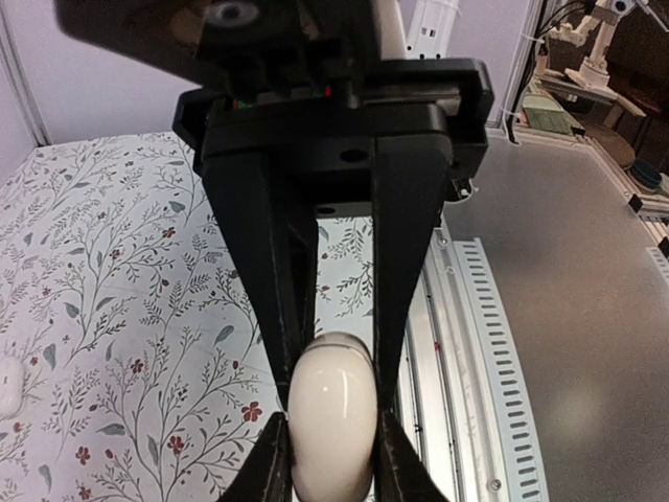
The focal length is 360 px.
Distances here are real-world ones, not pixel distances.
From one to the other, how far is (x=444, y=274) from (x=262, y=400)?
233 millimetres

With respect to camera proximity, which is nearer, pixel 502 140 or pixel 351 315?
pixel 351 315

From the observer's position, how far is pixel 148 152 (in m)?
0.54

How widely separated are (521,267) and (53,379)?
543 millimetres

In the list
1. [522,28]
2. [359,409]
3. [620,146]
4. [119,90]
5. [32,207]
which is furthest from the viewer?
[620,146]

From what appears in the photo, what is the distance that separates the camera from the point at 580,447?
245 mm

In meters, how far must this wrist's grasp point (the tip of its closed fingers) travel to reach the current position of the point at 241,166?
0.08

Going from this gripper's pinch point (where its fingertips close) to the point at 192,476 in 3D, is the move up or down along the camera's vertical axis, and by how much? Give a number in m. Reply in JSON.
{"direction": "down", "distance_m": 0.135}

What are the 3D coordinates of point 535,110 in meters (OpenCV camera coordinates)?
(0.470, -0.312, 0.689)

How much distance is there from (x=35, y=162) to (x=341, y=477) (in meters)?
0.80

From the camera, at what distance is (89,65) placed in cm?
52.5

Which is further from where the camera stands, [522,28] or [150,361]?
[522,28]

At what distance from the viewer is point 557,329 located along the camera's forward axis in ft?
1.10

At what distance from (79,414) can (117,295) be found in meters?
0.14

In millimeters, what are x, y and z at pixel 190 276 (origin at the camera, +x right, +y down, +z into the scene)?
(-155, 33, 372)

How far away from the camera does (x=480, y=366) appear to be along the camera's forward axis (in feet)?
1.01

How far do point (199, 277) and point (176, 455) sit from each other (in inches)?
7.51

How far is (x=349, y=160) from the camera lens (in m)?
0.10

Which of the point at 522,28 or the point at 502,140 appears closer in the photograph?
the point at 522,28

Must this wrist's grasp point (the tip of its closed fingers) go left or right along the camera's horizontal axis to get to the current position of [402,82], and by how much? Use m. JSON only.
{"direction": "right", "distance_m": 0.020}

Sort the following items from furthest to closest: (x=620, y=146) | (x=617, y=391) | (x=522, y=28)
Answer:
1. (x=620, y=146)
2. (x=522, y=28)
3. (x=617, y=391)

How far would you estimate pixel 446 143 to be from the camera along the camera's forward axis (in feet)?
0.28

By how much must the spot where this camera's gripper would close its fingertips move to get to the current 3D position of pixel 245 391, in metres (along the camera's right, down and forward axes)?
(-0.076, 0.076, 0.196)

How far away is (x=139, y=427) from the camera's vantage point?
0.26 metres

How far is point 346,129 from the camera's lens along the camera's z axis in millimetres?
90

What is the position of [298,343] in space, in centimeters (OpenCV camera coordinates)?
(-1.0, 2.9, 10.4)

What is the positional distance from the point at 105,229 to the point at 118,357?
201mm
